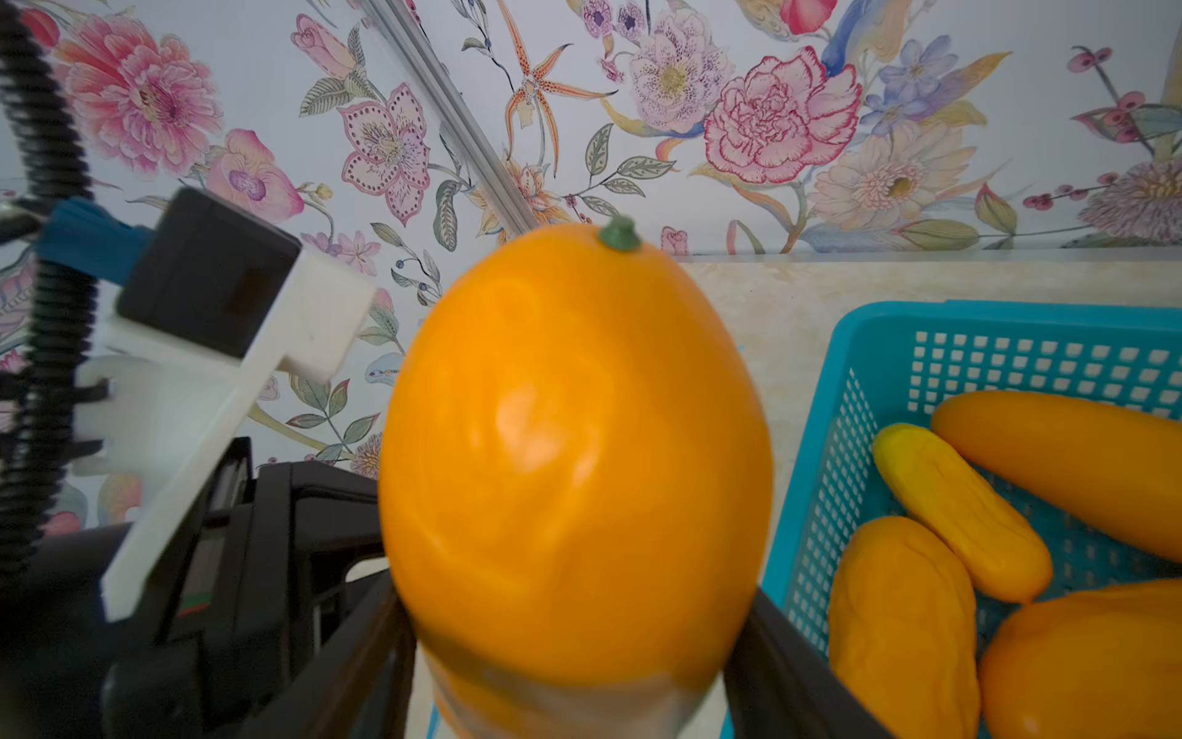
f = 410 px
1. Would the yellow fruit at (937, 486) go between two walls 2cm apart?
no
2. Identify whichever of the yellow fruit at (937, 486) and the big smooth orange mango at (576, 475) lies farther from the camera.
the yellow fruit
